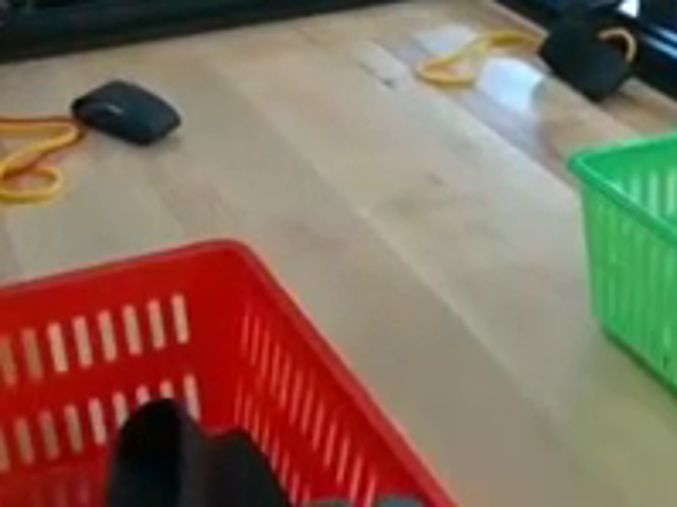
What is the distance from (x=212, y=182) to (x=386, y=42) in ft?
0.615

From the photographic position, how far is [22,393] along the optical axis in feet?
0.967

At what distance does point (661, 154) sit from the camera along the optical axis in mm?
367

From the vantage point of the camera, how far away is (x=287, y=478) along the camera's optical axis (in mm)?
283

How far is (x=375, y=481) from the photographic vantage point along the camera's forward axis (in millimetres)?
240

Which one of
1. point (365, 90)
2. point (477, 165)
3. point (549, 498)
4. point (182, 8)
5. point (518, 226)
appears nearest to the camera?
point (549, 498)

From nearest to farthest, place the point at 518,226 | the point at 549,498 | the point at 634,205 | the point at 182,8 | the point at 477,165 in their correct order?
the point at 549,498 < the point at 634,205 < the point at 518,226 < the point at 477,165 < the point at 182,8

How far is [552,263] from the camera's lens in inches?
16.23

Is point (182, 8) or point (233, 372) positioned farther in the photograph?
point (182, 8)

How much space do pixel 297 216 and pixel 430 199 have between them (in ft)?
0.183

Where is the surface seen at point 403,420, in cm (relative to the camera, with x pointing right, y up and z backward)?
(1.9, -5.1, -33.3)

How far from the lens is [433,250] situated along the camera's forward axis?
42.3cm

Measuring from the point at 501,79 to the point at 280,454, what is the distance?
332mm

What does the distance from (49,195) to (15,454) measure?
0.187 metres

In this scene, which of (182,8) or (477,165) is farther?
(182,8)

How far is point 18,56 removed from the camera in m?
0.609

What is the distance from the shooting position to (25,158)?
492 millimetres

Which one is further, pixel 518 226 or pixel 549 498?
pixel 518 226

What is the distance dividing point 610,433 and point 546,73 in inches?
11.55

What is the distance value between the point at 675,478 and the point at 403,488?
113 mm

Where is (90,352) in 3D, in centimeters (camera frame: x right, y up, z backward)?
(-6.9, -2.7, -30.1)

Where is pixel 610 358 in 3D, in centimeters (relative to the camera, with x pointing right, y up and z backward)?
(8.7, -3.4, -36.0)

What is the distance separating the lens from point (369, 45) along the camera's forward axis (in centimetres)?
62.3
